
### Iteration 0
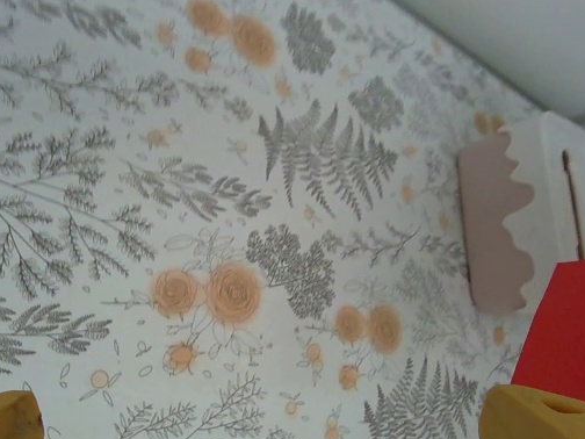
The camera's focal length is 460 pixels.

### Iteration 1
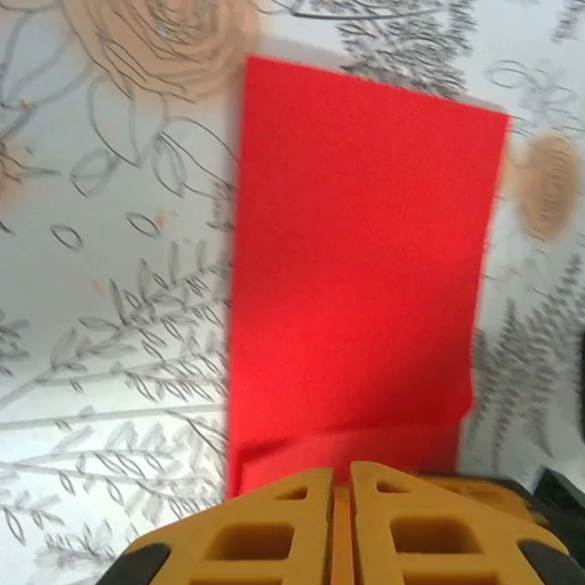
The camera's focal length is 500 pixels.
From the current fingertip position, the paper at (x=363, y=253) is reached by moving 0.6 cm to the right, 2.3 cm up and 6.7 cm forward.

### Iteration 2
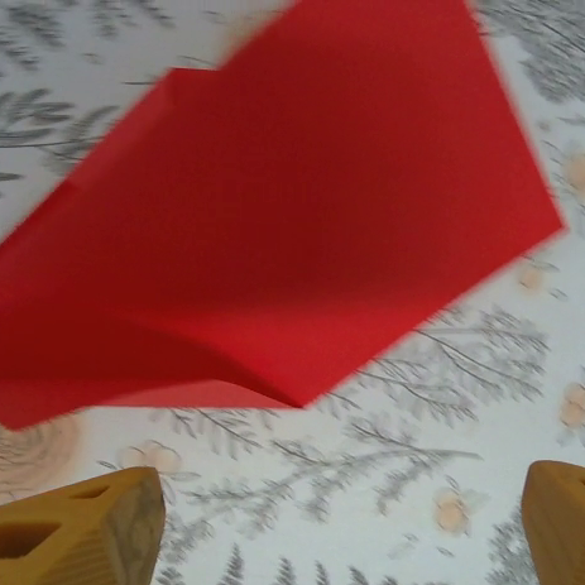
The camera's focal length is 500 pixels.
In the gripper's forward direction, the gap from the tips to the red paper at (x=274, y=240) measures 7.2 cm.
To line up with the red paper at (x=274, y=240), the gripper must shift left.

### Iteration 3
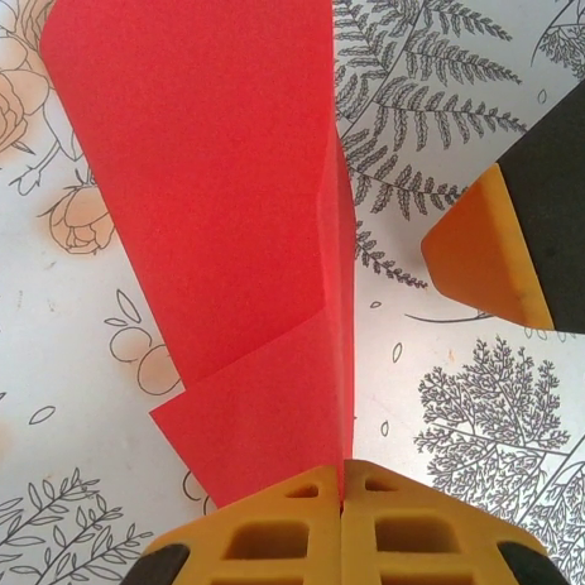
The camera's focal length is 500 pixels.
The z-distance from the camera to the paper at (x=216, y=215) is 11.5 cm.
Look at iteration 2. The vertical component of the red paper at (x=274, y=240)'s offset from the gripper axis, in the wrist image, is 2.5 cm up.
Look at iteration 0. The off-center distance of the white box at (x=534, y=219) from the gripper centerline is 24.8 cm to the right.
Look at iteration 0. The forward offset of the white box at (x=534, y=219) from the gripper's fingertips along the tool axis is 30.7 cm.
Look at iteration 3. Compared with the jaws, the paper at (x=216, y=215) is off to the left.
